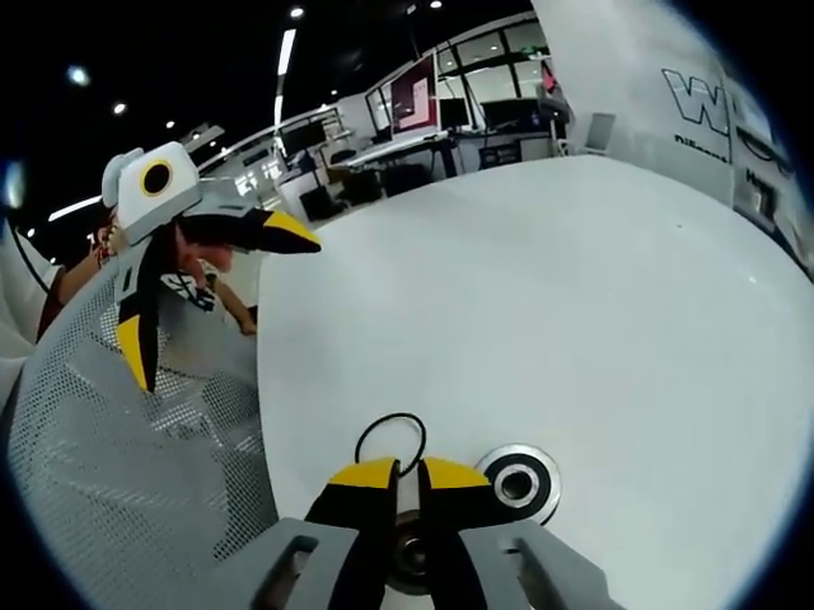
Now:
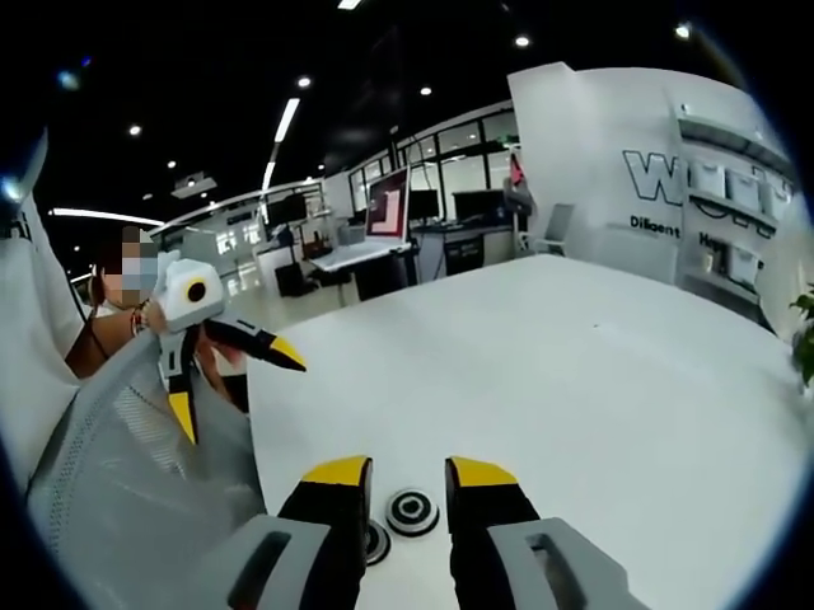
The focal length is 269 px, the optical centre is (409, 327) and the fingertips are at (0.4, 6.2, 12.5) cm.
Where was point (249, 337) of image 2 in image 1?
[236, 220]
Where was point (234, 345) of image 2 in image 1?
[220, 240]
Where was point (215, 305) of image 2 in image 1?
[187, 194]
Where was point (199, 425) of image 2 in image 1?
[162, 358]
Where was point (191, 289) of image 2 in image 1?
[148, 175]
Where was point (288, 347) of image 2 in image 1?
[290, 223]
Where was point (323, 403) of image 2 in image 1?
[353, 306]
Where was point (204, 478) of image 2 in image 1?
[189, 439]
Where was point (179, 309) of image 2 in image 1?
[137, 208]
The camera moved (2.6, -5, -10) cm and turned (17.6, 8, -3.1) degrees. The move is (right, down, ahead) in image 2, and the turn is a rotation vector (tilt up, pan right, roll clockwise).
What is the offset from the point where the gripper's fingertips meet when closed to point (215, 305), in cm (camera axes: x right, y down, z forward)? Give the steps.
In image 1: (187, 194)
Lens distortion: too large to triangulate
Depth by eye ≈ 24.0 cm
Right of the camera ≈ -21.3 cm
Down from the camera ≈ -2.4 cm
Offset = (right, down, depth) - fingertips = (-21.3, -2.4, 24.0) - (0.4, 6.2, 12.5) = (-21.7, -8.6, 11.5) cm
Between the fingers? no
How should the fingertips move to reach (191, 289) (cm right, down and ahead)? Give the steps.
In image 1: (148, 175)
Lens distortion: too large to triangulate
Depth by eye ≈ 20.3 cm
Right of the camera ≈ -21.9 cm
Down from the camera ≈ -3.8 cm
Offset = (right, down, depth) - fingertips = (-21.9, -3.8, 20.3) - (0.4, 6.2, 12.5) = (-22.3, -10.0, 7.8) cm
Between the fingers? no
